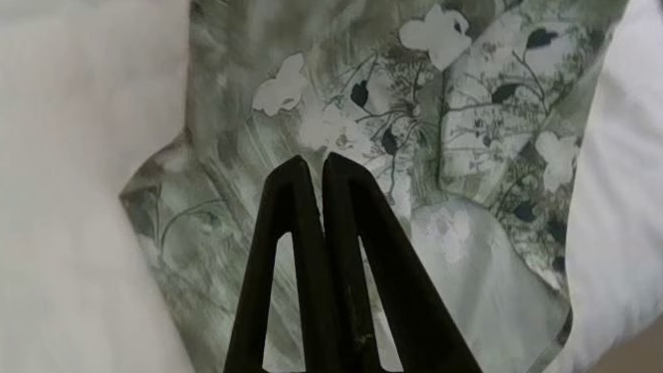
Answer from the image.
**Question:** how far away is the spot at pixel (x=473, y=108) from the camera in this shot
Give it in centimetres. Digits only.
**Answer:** 46.8

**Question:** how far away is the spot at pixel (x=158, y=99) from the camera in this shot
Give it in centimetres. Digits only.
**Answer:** 45.9

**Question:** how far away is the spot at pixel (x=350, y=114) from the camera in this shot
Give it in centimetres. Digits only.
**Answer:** 44.6

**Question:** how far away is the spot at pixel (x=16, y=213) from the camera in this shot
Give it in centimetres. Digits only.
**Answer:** 38.9

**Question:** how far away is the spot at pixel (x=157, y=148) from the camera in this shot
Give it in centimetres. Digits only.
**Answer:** 44.4

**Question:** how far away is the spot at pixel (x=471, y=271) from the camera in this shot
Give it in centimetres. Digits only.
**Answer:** 48.3

